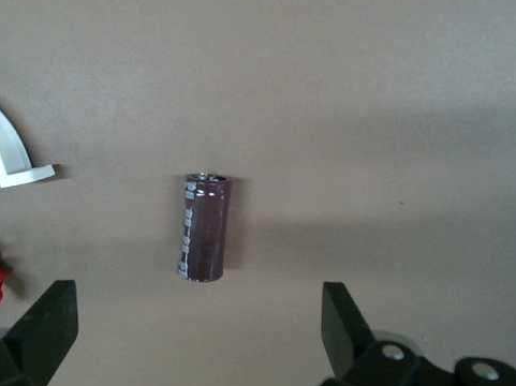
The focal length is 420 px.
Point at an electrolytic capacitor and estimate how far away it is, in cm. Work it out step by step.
Location: (206, 226)
Endpoints: (199, 282), (209, 174)
Span in the image = √((209 - 199)² + (282 - 174)²) = 108 px
True span ≈ 6.5 cm
Distance = focal length × true span / span in the image = 420 × 6.5 / 108 = 25.3 cm
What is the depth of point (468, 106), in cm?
25.2
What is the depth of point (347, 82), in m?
0.26
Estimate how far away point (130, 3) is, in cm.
26.8
